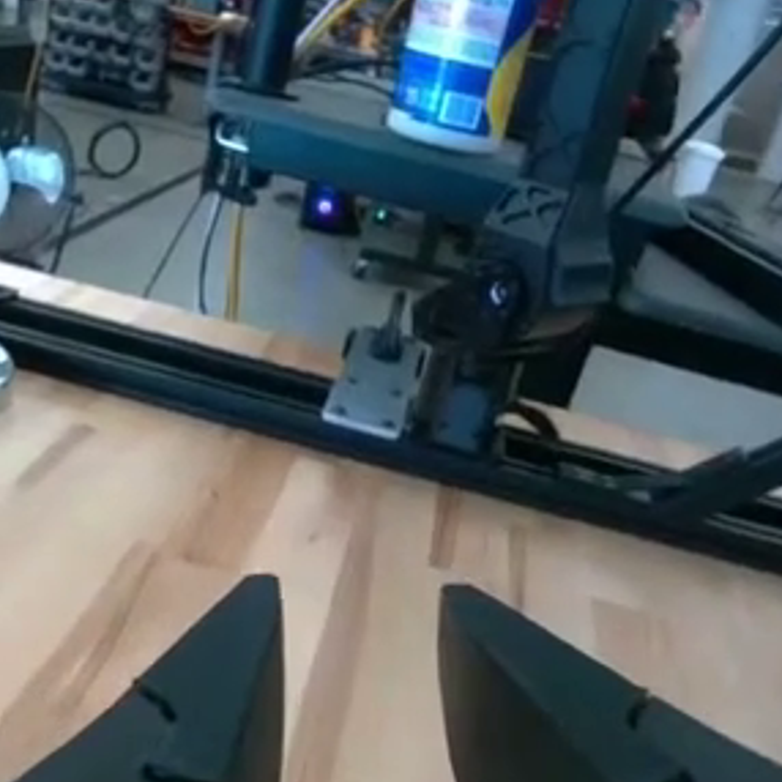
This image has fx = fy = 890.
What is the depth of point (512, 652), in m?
0.084
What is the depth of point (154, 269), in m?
3.253
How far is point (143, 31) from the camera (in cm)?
484.9
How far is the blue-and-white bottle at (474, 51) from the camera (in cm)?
77.9
